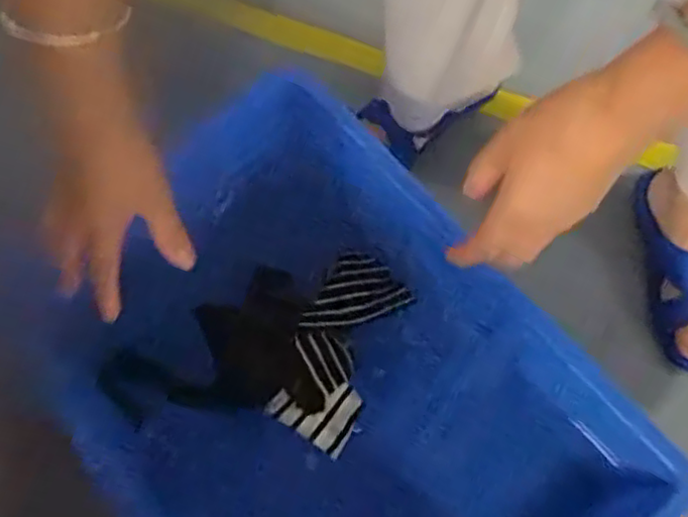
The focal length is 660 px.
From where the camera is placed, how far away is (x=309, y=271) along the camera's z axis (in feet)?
2.260

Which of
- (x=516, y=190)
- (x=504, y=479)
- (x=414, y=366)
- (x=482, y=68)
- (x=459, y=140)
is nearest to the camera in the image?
(x=516, y=190)

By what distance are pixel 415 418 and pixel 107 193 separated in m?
0.342

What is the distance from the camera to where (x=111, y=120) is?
37.9 cm

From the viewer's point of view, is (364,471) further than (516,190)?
Yes

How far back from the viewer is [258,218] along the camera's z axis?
70.3cm

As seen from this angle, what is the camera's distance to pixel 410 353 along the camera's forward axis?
0.627m

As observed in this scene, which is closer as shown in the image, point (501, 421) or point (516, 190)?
point (516, 190)

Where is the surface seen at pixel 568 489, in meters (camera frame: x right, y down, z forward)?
(0.179, 0.183, 0.529)

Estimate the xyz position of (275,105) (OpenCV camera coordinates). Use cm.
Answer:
(-7.1, -16.0, 69.5)

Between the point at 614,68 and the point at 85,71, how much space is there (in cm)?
27.3

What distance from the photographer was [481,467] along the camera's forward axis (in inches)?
22.30

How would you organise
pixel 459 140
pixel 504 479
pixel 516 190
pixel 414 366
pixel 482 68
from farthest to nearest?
pixel 459 140 > pixel 482 68 > pixel 414 366 > pixel 504 479 > pixel 516 190

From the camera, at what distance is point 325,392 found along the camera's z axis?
618 mm

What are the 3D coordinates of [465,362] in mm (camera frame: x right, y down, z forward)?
(112, 95, 613)

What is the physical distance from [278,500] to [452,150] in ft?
2.803

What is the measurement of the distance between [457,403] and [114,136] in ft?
1.231

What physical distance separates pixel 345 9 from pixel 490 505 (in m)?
0.494

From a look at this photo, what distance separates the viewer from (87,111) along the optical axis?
1.213 ft

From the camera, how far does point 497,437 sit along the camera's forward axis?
0.574 metres

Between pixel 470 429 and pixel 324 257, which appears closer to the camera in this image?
pixel 470 429

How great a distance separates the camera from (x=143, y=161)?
0.403m

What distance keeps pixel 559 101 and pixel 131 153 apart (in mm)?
244
